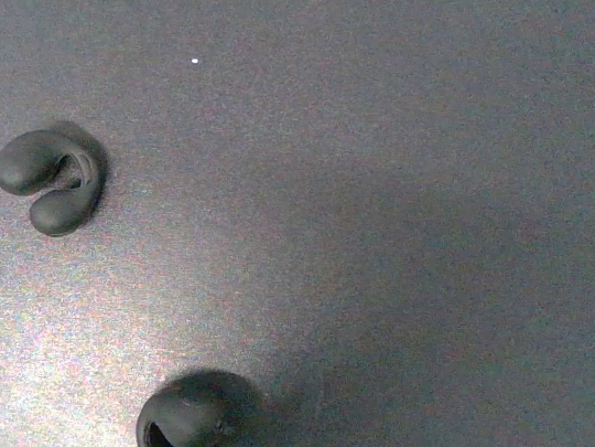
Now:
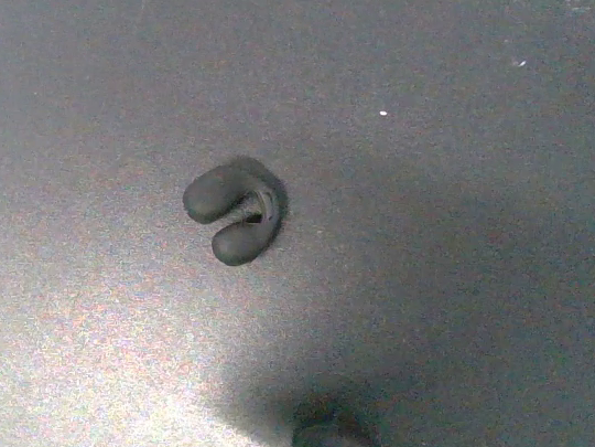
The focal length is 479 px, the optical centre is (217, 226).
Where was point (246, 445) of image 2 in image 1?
[96, 423]
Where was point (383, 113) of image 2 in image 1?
[195, 60]
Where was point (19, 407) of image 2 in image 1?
out of view
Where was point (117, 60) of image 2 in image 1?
out of view
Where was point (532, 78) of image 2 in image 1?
[332, 12]
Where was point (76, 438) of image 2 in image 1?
out of view
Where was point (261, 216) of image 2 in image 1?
[80, 181]
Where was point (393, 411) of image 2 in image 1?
[235, 365]
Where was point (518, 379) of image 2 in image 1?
[347, 315]
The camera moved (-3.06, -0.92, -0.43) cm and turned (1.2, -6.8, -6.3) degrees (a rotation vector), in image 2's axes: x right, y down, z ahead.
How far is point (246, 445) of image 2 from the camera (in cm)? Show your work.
In image 1: (96, 423)
Lens distortion: small
Without the rotation = (96, 423) rotated by (-1.2, 6.8, 6.3) degrees = (133, 419)
Shift in x = 133 - 246 = -113 px
Pixels from centre = 133 - 217 = -84 px
Depth = (focal length * move right - pixels from centre * move ahead) / shift = (479 * (-3.06) - (-84) * (-0.43)) / (-113) = (-1465.74 - 36.12) / (-113) = -1501.86 / (-113) = 13.3 cm
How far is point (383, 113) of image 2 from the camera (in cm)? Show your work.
In image 1: (195, 60)
Lens distortion: small
Without the rotation = (195, 60) rotated by (-1.2, 6.8, 6.3) degrees = (270, 72)
Shift in x = 270 - 383 = -113 px
Pixels from centre = 270 - 217 = 53 px
Depth = (focal length * move right - pixels from centre * move ahead) / shift = (479 * (-3.06) - 53 * (-0.43)) / (-113) = (-1465.74 - (-22.79)) / (-113) = -1442.95 / (-113) = 12.8 cm
